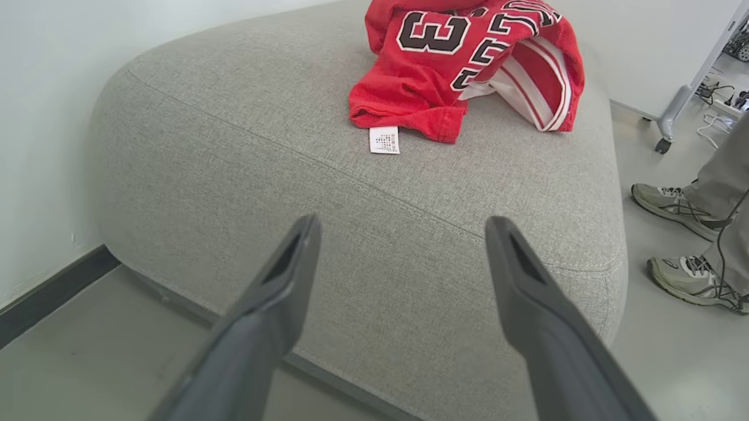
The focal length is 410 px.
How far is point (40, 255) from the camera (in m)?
0.447
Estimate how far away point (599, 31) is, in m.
1.482
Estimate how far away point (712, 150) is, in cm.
165.2
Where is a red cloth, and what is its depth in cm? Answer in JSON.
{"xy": [467, 40], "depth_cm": 36.9}
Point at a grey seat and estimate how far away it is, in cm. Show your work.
Location: (230, 147)
Edges: (99, 99), (623, 302)
Apparent size = √((623 - 99)² + (302 - 99)²) = 562 px
True size ≈ 51.0 cm
Distance = focal length · true size / apparent size = 410 · 51.0 / 562 = 37.2 cm
